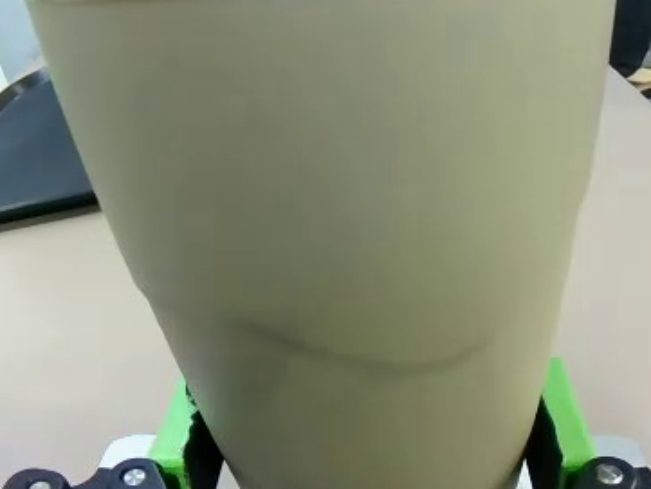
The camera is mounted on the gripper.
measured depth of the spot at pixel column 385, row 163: 0.060m
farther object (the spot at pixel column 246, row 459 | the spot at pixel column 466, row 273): the spot at pixel column 246, row 459
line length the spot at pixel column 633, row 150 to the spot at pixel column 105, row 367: 0.274m
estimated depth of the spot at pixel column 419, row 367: 0.080m
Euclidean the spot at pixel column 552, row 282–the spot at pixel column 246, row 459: 0.057m
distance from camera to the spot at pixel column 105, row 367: 0.262m
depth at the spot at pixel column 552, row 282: 0.085m
